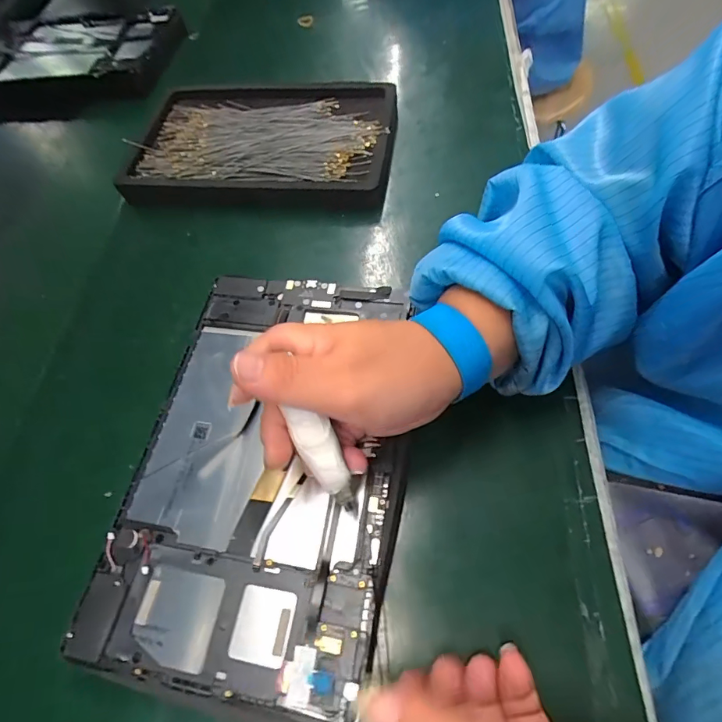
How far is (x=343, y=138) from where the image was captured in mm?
400

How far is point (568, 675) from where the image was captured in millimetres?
218

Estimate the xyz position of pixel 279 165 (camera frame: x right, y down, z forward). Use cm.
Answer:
(-7.4, -17.8, 39.9)

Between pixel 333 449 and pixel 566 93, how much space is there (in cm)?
97.0

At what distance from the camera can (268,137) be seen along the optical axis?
412 millimetres

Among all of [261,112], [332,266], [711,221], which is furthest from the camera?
[261,112]

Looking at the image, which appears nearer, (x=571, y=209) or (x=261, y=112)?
(x=571, y=209)

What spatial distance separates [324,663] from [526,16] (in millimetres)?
863

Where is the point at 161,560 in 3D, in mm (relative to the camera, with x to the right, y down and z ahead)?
(-107, 106, 237)

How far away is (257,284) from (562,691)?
0.961ft

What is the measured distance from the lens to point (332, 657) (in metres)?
0.207

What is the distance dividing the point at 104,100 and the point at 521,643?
2.152 feet

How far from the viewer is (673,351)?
0.766ft

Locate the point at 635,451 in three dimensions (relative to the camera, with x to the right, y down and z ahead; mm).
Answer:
(156, 51, 253)

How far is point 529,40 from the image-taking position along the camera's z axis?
69.7 cm

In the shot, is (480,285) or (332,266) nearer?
(480,285)

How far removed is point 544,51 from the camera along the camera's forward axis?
73.2 cm

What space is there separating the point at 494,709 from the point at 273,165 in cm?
41.1

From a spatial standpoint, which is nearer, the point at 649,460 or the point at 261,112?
the point at 649,460

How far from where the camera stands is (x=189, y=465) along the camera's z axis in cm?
26.2

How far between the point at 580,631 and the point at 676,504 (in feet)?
0.269

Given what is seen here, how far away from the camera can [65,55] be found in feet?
1.808

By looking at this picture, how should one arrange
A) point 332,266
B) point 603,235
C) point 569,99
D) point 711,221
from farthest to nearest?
1. point 569,99
2. point 332,266
3. point 603,235
4. point 711,221
